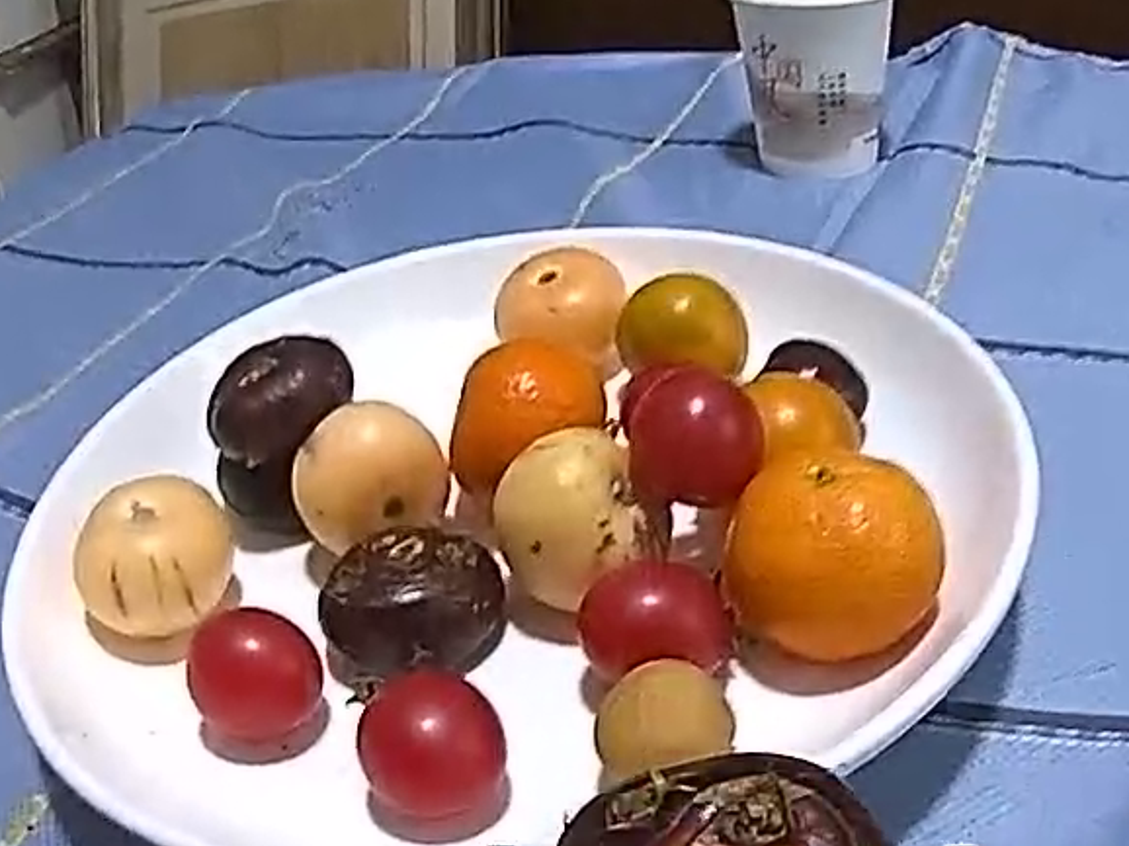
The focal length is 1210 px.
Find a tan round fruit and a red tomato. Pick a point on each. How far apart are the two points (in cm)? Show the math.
Tan round fruit: pixel (376, 467), depth ≈ 28.0 cm
Red tomato: pixel (647, 608), depth ≈ 24.5 cm
Gap across the image ≈ 7.6 cm
Depth gap = 28.0 - 24.5 = 3.5 cm
Total distance = √(gap across the image² + depth gap²) = √(7.6² + 3.5²) = 8.4 cm
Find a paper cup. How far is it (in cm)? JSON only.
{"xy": [809, 26], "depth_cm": 45.2}
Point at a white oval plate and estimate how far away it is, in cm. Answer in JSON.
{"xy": [116, 723], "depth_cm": 24.8}
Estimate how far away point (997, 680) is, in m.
0.268
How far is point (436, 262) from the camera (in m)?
0.377
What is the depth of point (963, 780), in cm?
24.7
